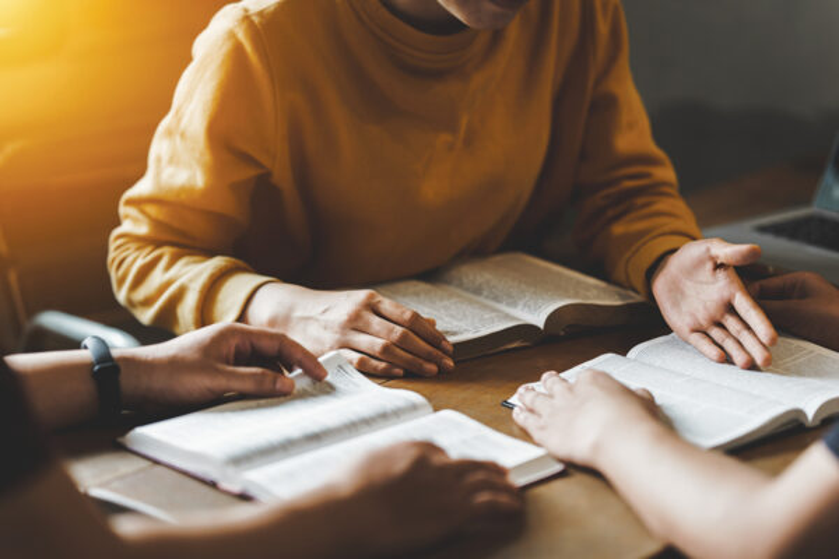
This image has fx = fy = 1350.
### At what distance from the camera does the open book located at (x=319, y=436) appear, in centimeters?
approx. 89 cm

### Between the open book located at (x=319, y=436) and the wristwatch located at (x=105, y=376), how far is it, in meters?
approx. 0.16 m

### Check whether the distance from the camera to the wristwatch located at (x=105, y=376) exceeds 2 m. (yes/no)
no

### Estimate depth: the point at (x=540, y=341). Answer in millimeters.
approx. 1101 mm

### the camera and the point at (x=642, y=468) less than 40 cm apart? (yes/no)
no

